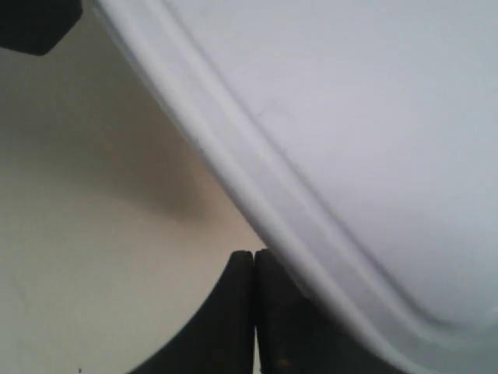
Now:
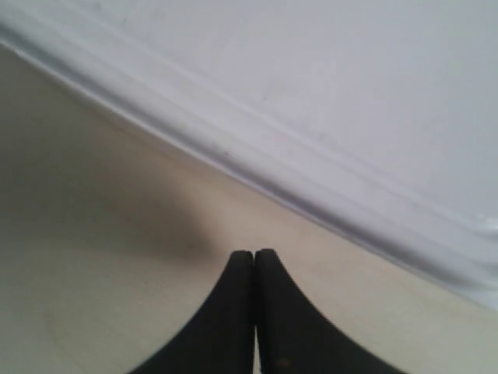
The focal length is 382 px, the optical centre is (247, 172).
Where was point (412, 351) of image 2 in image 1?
out of view
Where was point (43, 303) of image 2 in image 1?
out of view
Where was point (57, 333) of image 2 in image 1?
out of view
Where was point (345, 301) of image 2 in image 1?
out of view
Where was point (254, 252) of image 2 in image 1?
on the gripper
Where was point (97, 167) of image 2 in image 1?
out of view
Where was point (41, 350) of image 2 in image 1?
out of view
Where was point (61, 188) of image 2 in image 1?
out of view
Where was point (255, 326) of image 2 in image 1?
on the gripper
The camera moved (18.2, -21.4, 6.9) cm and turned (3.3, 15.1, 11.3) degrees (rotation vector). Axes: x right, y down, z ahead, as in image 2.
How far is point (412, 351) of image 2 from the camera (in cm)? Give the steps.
In image 1: out of view, so can't triangulate
Depth: about 14.4 cm
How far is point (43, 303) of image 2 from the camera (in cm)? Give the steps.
In image 1: out of view, so can't triangulate
Depth: about 13.6 cm
